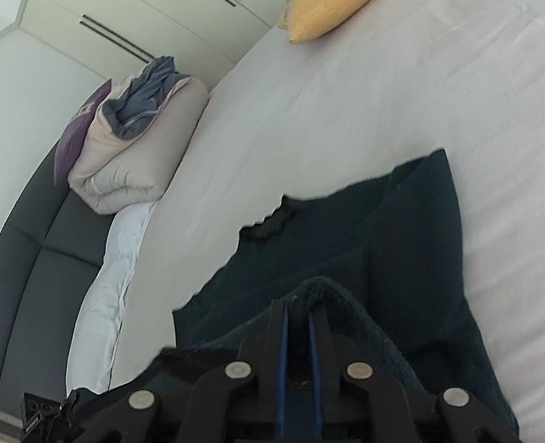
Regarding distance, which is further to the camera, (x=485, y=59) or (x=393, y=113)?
(x=393, y=113)

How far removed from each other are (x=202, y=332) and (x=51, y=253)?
4.598 feet

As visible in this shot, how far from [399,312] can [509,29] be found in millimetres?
349

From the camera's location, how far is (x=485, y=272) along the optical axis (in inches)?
7.42

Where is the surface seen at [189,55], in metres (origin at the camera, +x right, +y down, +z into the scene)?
(-0.694, -1.339, 2.298)

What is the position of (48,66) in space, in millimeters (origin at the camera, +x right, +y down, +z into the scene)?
(-1958, -1326, 2022)

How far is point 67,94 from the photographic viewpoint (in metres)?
2.085

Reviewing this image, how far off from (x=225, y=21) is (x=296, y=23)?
73.11 inches

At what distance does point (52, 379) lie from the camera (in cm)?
104.4

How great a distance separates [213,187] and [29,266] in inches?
47.99

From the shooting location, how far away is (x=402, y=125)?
0.338m

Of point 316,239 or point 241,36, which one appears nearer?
point 316,239

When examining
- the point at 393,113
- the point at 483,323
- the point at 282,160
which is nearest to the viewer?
the point at 483,323

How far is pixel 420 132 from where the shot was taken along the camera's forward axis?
310 mm

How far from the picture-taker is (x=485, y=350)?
0.154 meters

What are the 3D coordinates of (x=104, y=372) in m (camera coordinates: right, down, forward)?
(-0.573, 0.498, 0.881)

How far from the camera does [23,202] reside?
1.372 metres

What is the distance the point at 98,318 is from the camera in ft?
3.398

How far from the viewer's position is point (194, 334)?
0.447 m

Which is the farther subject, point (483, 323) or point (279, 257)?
point (279, 257)

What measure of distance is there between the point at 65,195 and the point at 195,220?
1.254 metres

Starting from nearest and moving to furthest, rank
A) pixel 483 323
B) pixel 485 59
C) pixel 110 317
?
pixel 483 323
pixel 485 59
pixel 110 317

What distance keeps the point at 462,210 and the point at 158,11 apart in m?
2.616
